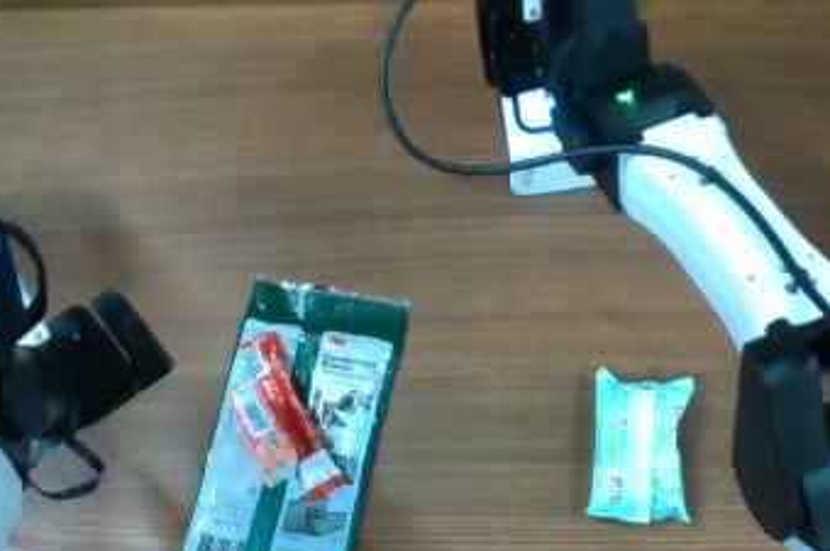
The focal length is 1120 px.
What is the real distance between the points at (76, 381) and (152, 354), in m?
0.058
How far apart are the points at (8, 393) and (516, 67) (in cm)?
46.8
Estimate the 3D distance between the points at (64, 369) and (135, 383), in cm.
4.8
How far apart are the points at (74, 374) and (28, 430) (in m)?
0.137
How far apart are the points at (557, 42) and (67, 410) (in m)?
0.391
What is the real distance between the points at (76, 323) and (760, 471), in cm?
43.0
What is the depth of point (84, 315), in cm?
70.7
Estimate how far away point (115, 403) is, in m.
0.715
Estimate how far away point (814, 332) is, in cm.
57.2
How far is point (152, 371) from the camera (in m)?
0.734
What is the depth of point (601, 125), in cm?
68.4
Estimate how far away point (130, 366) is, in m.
0.724
